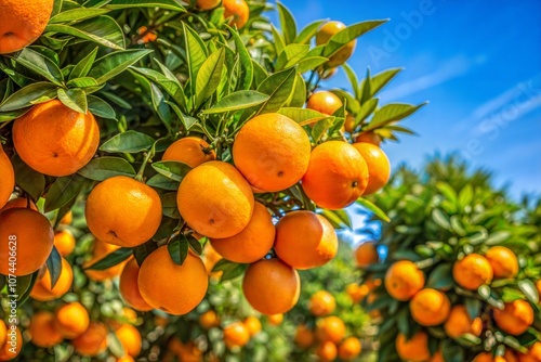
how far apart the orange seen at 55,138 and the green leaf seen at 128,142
78 mm

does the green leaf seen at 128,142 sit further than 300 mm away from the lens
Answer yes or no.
yes

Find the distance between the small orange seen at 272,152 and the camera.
577 mm

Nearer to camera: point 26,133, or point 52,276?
point 26,133

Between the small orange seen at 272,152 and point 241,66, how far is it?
112 mm

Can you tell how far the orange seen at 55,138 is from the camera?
562 mm

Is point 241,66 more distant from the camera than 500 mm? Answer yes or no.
yes

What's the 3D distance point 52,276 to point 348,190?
323 mm

